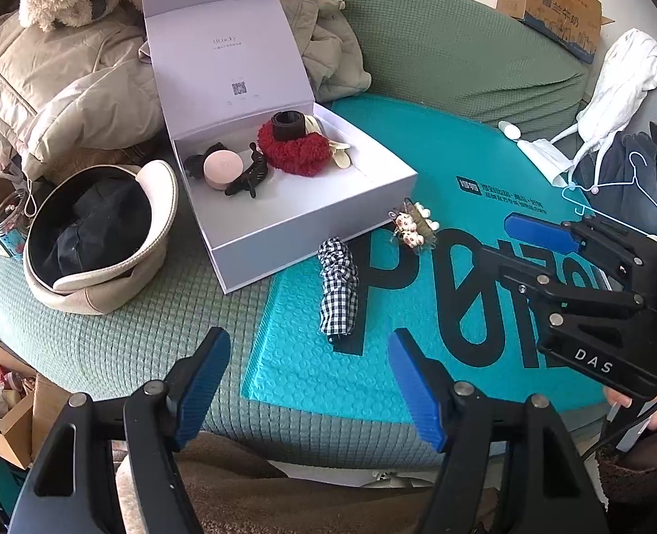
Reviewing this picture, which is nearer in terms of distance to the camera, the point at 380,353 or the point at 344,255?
the point at 380,353

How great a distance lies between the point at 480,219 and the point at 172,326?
392mm

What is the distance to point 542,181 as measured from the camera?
457 millimetres

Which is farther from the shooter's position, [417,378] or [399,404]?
[399,404]

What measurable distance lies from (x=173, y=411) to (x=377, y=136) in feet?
1.59

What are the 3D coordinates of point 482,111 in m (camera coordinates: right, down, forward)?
(0.428, -0.414, 0.606)

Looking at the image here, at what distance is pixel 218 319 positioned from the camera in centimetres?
23.6

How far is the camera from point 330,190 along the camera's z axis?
343mm

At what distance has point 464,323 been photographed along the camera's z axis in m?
0.26

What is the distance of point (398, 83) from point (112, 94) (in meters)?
0.63

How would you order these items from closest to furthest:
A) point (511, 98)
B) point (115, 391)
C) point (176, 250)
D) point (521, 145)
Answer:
point (115, 391)
point (176, 250)
point (521, 145)
point (511, 98)

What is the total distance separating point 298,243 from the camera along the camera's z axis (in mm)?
258

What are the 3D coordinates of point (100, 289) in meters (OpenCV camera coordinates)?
(-0.194, 0.023, 0.185)

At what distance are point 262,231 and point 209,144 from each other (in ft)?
0.72

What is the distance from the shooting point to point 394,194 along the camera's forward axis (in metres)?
0.29

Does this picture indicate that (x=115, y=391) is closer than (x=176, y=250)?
Yes

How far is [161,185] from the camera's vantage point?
0.23 m

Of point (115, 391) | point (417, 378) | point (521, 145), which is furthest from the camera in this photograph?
point (521, 145)

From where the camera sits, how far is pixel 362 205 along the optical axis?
0.889 ft

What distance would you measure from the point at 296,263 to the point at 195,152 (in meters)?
0.23

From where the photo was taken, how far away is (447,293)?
27.5 cm

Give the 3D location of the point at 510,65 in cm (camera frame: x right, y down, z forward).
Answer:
(48.3, -50.3, 47.7)

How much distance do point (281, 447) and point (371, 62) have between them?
751 millimetres
